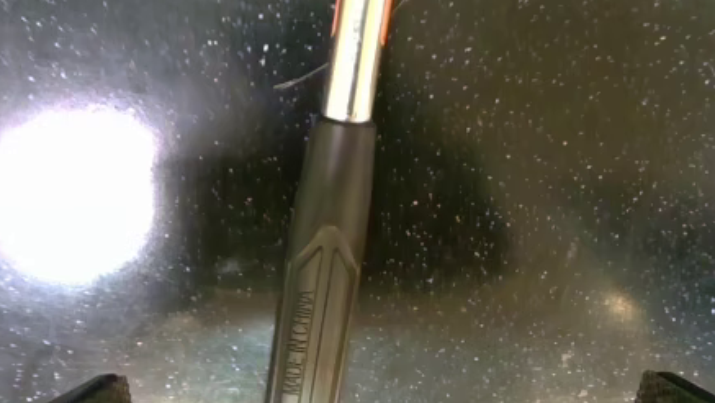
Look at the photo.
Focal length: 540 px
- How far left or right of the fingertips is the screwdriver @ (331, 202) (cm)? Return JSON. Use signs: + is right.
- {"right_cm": -1.1}
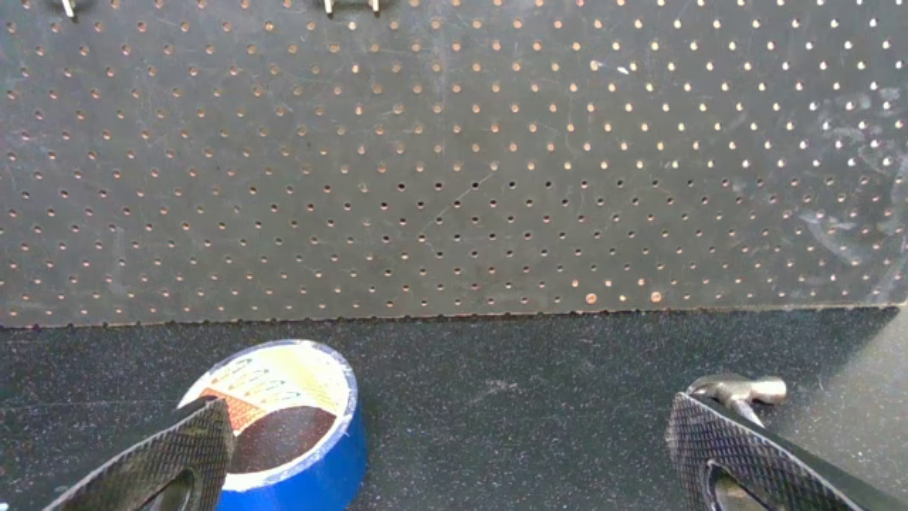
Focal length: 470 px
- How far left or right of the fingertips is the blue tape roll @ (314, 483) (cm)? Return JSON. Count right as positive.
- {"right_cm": -6.4}
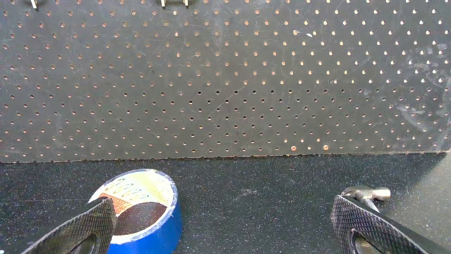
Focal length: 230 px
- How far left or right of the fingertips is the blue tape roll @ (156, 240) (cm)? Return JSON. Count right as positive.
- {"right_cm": -6.4}
